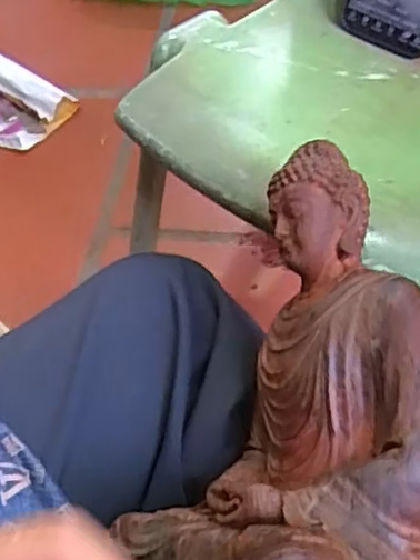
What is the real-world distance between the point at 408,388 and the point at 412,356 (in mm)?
15

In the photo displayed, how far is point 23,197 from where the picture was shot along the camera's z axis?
832mm

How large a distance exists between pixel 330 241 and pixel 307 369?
7.1 cm

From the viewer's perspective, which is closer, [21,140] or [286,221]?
[286,221]

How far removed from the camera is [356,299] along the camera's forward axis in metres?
0.34

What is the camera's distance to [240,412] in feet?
1.36

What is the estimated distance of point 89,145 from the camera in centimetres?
84.9

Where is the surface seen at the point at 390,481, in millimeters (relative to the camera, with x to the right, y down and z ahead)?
(76, 85, 292)

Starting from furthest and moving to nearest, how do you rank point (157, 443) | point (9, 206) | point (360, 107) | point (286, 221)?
point (9, 206)
point (360, 107)
point (157, 443)
point (286, 221)

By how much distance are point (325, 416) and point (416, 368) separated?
5.1cm

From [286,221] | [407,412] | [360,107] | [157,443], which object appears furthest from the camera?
[360,107]

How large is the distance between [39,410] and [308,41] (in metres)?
0.35

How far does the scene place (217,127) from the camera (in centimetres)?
47.4

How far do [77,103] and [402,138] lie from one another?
524 mm

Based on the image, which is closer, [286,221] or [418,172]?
[286,221]

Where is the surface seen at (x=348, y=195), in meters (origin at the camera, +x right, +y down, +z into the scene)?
(0.073, -0.045, 0.364)

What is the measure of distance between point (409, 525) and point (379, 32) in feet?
1.31

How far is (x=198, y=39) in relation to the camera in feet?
1.77

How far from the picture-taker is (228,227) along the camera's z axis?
0.76 meters

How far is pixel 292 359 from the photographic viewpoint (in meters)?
0.35

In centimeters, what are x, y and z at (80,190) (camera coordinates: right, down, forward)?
(-14.8, -10.3, 81.4)

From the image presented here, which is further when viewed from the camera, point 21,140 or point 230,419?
point 21,140

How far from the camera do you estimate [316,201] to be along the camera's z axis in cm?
36.3
